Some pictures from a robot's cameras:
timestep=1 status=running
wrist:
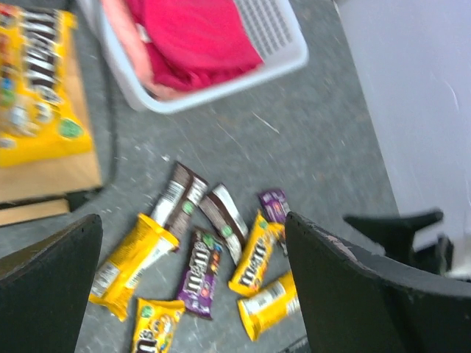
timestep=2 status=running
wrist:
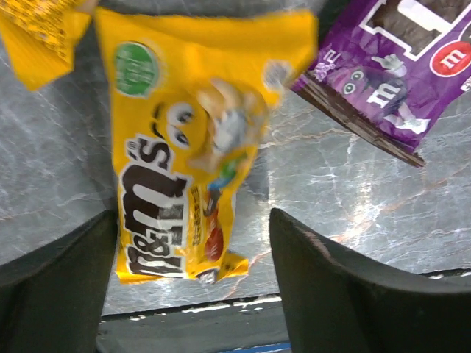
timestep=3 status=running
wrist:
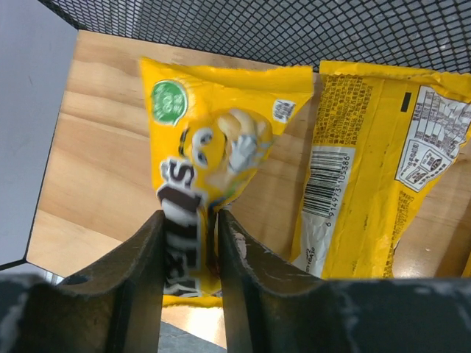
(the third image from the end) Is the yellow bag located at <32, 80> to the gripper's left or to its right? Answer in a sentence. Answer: Compared with the jaws, the yellow bag located at <32, 80> is off to the left.
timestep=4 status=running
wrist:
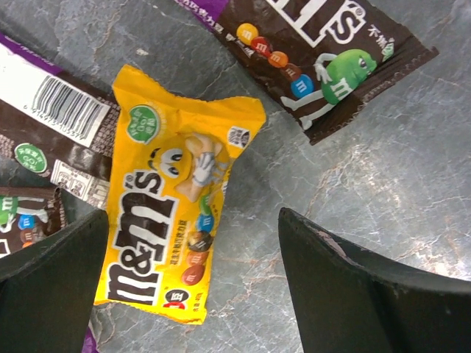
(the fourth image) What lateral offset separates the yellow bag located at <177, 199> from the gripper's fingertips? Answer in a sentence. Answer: Measured sideways from the fingers, the position of the yellow bag located at <177, 199> is 0.006 m to the left.
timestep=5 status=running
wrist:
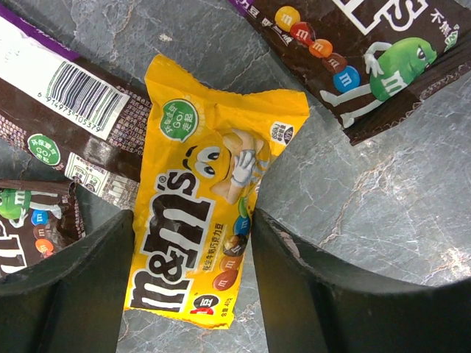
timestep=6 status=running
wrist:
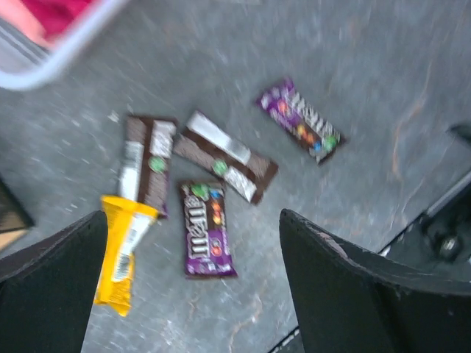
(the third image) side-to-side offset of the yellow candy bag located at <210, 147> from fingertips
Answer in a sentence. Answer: For the fingers to line up with the yellow candy bag located at <210, 147>, the hand should shift 0.008 m to the right.
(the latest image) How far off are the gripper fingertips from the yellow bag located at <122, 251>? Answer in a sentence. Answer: From the end effector fingertips to the yellow bag located at <122, 251> it is 0.223 m.
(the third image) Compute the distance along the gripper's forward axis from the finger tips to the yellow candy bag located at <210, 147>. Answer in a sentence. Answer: Measured along the approach axis, the fingertips are short of the yellow candy bag located at <210, 147> by 0.008 m.
